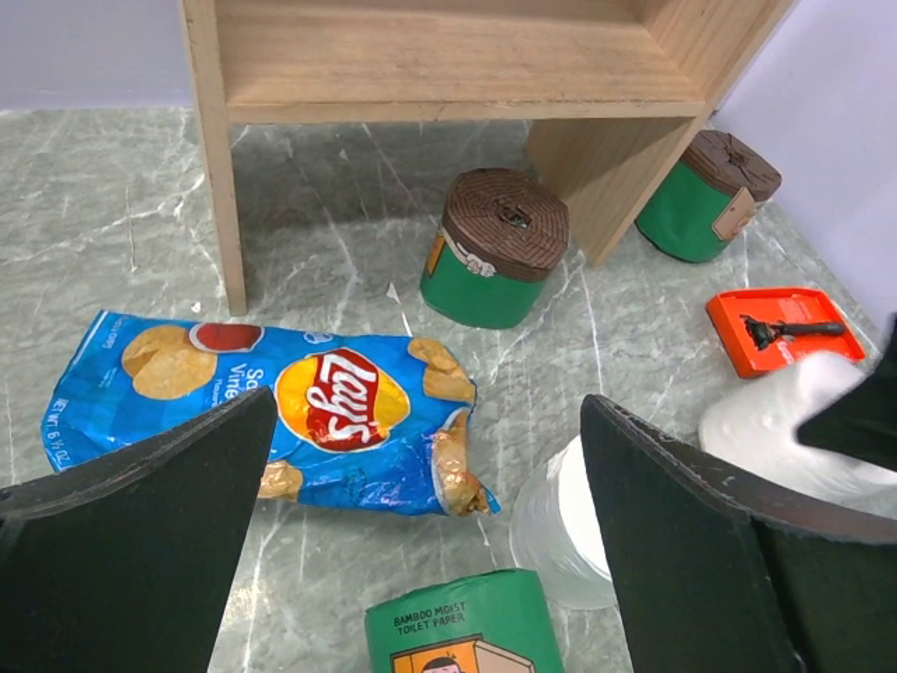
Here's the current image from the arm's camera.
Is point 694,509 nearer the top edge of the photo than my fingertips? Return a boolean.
False.

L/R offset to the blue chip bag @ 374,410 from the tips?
Left by 48mm.

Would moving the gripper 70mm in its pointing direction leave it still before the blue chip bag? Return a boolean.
True

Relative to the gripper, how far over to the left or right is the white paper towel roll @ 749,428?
Right by 245mm.

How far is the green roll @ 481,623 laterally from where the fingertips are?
Right by 25mm.

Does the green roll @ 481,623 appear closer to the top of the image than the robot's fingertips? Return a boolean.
False.

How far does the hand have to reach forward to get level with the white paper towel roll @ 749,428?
144mm.

